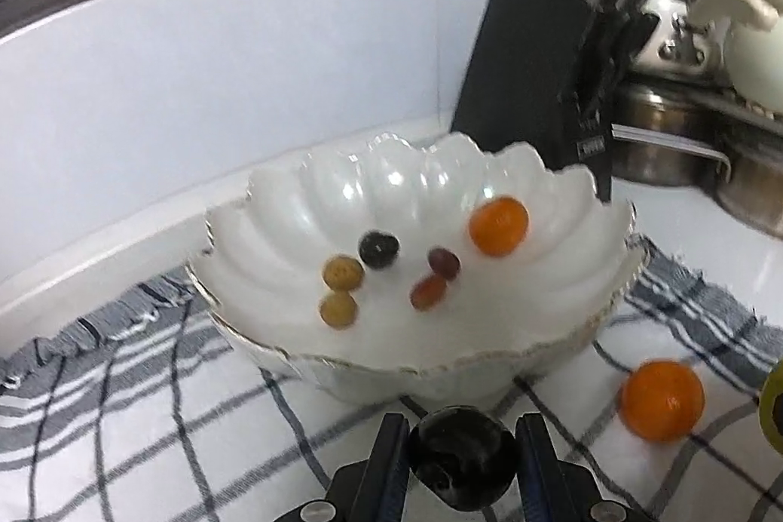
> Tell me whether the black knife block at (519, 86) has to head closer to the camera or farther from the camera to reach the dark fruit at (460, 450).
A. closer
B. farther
A. closer
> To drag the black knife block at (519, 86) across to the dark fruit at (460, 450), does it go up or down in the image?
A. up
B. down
B. down
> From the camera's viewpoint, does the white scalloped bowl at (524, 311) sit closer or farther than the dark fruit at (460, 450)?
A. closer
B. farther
B. farther
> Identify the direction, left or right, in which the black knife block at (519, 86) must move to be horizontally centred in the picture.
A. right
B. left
B. left
